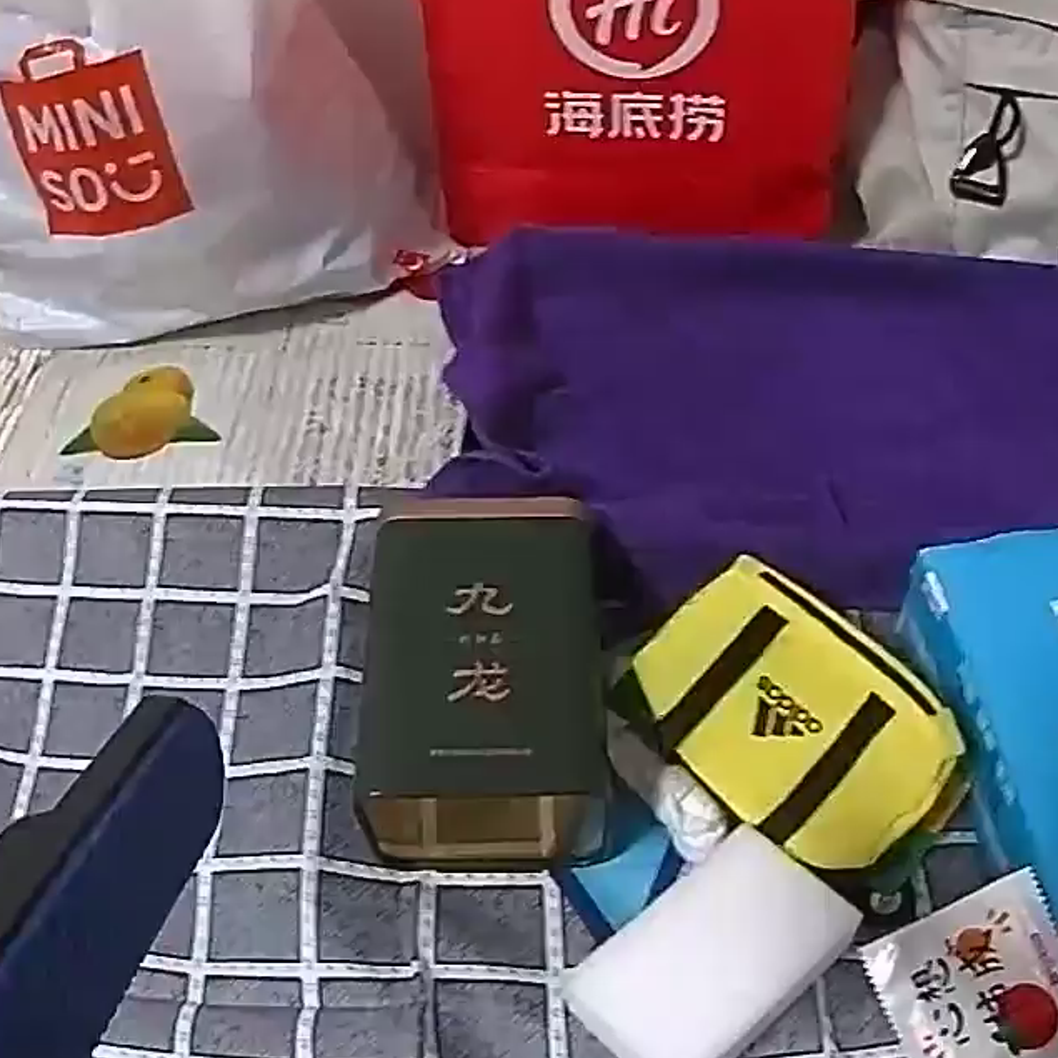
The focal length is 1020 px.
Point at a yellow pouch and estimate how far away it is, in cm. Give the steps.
Pixel: (767, 688)
Opposite edges: (726, 805), (877, 643)
Size in the image = √((877 − 726)² + (805 − 643)²) = 221 px
True size ≈ 7.3 cm
Depth = focal length × true size ÷ size in the image = 1020 × 7.3 ÷ 221 = 33.7 cm
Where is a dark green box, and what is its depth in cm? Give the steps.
Pixel: (480, 733)
Opposite edges: (367, 683), (600, 683)
Size in the image = 600 − 367 = 233 px
True size ≈ 7.5 cm
Depth = focal length × true size ÷ size in the image = 1020 × 7.5 ÷ 233 = 32.8 cm
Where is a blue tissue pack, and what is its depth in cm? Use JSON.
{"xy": [1035, 628], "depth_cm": 33.8}
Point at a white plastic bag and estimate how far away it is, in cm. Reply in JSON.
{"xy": [174, 147], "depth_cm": 42.5}
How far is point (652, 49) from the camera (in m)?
0.508
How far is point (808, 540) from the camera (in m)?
0.393
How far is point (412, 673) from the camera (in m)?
0.314
